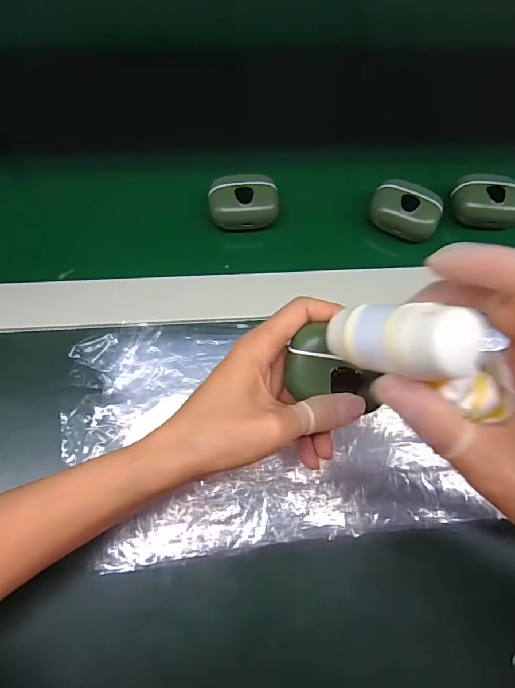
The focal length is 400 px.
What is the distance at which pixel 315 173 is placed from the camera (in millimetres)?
1004

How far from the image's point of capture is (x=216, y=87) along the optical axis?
86.7 cm

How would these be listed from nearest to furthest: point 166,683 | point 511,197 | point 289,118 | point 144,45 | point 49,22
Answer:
point 166,683, point 511,197, point 49,22, point 144,45, point 289,118

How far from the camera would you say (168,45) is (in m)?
0.78

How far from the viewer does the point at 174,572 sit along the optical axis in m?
0.25

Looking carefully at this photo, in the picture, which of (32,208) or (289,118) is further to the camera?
(289,118)

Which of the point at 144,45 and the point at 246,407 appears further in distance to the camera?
the point at 144,45

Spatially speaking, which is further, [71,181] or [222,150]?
[222,150]

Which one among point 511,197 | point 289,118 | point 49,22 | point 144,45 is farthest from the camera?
point 289,118

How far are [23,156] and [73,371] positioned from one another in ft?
2.05

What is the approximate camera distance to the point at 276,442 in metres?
0.19

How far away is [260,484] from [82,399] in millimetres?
140

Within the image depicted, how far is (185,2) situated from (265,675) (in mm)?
971

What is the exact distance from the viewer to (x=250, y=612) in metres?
0.25

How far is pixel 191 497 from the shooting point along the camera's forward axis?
26.7 cm

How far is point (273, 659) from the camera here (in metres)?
0.24

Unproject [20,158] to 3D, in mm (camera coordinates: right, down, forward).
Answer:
(-423, -331, 718)

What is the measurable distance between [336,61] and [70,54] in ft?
1.71

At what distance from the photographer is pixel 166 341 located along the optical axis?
0.30 meters

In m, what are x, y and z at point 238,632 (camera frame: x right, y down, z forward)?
(-0.012, 0.179, 0.249)

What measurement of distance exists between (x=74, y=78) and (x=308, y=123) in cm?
49.9

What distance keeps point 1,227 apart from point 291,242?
673 millimetres

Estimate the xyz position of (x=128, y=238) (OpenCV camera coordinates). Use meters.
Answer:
(-0.300, -0.246, 0.937)
